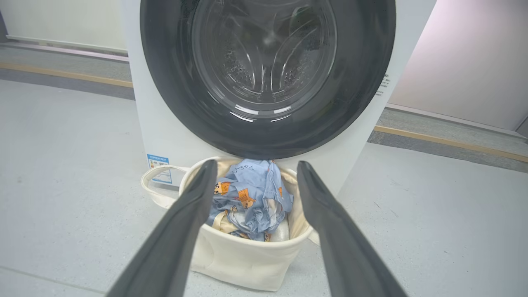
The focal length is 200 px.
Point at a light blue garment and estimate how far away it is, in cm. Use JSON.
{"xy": [252, 195], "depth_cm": 44.6}
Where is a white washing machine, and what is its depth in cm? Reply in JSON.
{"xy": [261, 72], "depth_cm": 48.5}
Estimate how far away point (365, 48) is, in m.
0.380
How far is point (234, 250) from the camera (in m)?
0.401
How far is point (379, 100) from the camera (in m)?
0.459
